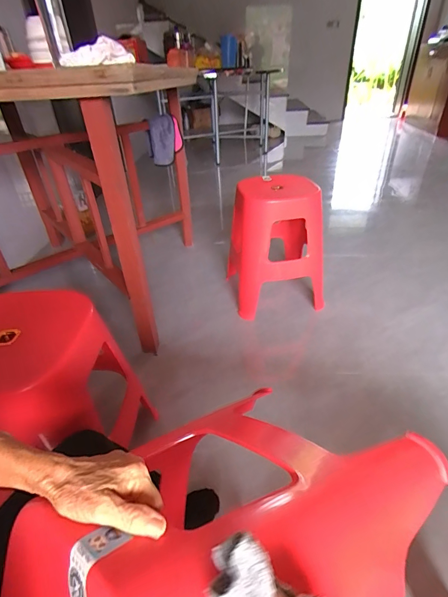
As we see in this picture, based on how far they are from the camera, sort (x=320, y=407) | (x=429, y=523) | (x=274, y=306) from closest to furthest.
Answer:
(x=429, y=523) < (x=320, y=407) < (x=274, y=306)

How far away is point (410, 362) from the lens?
1084 mm

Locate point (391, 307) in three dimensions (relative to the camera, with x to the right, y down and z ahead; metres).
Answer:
(0.677, 0.036, 1.358)

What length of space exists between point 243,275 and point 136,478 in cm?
104.8

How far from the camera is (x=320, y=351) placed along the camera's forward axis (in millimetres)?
1182

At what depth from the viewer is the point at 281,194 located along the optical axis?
49.20 inches

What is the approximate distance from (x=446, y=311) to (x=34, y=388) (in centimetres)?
141.8

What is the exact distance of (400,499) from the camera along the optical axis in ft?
1.39

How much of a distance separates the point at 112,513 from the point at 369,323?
1195mm

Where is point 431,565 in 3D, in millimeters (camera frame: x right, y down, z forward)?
(407, 526, 660)

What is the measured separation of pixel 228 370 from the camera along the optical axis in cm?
111.8

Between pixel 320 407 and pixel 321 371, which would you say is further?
pixel 321 371

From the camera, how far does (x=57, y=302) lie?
0.69 m

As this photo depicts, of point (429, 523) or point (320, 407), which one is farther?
point (320, 407)

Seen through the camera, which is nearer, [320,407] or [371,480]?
[371,480]

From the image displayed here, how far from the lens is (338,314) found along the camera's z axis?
133.6cm

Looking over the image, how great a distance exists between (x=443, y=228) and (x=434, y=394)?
1.43m

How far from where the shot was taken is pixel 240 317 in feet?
4.40

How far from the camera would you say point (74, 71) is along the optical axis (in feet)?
2.26

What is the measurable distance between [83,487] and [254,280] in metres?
1.06

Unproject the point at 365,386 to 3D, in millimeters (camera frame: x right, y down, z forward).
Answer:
(438, 272, 1039)

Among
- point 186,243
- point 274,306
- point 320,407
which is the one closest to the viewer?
point 320,407

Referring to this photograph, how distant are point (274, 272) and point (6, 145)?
1015 millimetres
